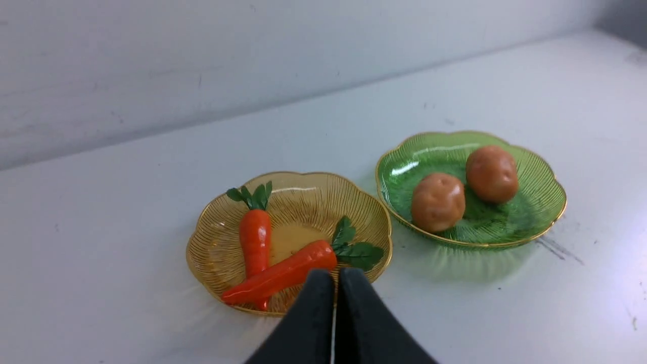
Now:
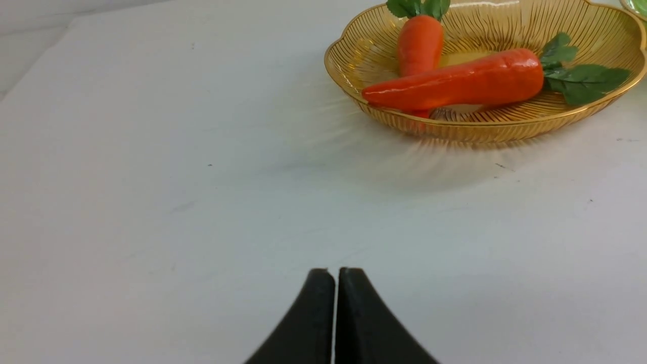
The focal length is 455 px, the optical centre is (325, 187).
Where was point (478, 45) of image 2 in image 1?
[295, 218]
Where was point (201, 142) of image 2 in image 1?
[88, 340]
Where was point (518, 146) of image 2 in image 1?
hidden
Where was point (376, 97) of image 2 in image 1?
[230, 298]
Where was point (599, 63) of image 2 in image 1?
[370, 237]
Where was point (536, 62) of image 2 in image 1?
[330, 250]
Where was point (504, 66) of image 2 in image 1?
[310, 259]
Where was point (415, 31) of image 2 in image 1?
[250, 226]
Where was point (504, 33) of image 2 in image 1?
[311, 206]
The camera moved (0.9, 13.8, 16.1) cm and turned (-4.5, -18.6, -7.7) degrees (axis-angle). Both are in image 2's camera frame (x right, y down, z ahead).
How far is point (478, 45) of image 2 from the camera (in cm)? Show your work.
Match in image 1: (295, 218)
Lens distortion: small
Corrected for the turn = (295, 218) rotated by (4.5, 18.6, 7.7) degrees = (443, 188)
Parallax in y = 188 - 45 = 143 px
Pixels from centre = 188 - 187 = 1 px
Depth = (focal length · move down - pixels from centre · move ahead) / parallax = (455 · 13.8 - 1 · 16.1) / 143 = (6279 - 16.1) / 143 = 6262.9 / 143 = 43.8 cm
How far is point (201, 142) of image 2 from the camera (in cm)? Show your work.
Match in image 1: (88, 340)
Lens distortion: small
Corrected for the turn = (88, 340) rotated by (4.5, 18.6, 7.7) degrees = (243, 268)
Parallax in y = 268 - 142 = 126 px
Pixels from centre = 268 - 187 = 81 px
Depth = (focal length · move down - pixels from centre · move ahead) / parallax = (455 · 13.8 - 81 · 16.1) / 126 = (6279 - 1304.1) / 126 = 4974.9 / 126 = 39.5 cm
